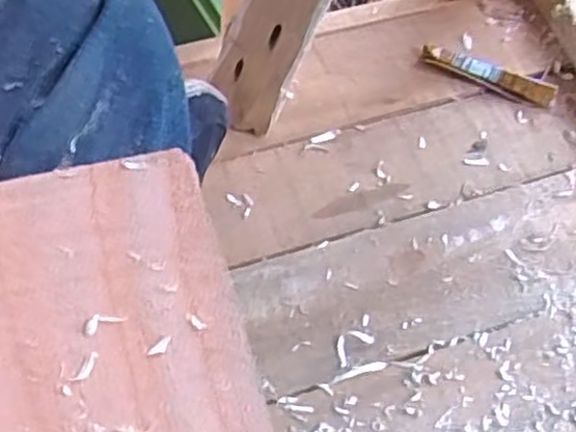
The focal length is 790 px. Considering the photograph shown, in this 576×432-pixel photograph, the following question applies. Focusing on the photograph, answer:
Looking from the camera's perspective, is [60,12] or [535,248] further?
[535,248]

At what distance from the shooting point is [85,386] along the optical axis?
0.250 meters

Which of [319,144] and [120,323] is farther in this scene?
[319,144]

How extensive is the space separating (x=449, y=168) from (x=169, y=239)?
338 millimetres

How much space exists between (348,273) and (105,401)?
0.292 m

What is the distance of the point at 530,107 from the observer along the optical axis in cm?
59.4

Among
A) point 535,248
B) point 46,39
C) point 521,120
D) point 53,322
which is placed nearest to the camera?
point 53,322

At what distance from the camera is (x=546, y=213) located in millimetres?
552

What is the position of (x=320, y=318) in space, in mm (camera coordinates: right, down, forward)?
(21, 66, 508)

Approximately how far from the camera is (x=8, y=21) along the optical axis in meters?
0.314

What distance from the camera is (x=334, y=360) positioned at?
49.4 centimetres

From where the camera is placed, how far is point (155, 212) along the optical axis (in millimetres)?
282

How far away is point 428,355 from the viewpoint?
498 millimetres

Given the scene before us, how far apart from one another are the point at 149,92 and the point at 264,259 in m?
0.211

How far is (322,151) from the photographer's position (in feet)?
1.886

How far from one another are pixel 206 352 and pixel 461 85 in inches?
15.95

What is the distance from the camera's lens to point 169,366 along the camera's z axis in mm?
255

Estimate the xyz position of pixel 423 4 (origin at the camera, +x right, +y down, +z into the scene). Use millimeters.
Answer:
(110, -172, 644)

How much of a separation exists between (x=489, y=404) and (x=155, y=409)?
29.2 cm

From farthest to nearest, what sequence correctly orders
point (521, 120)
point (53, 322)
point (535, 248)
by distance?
point (521, 120), point (535, 248), point (53, 322)

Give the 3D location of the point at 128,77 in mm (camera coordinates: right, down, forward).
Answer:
(-67, -58, 333)

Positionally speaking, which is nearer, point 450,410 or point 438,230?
point 450,410

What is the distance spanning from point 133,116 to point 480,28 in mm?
389
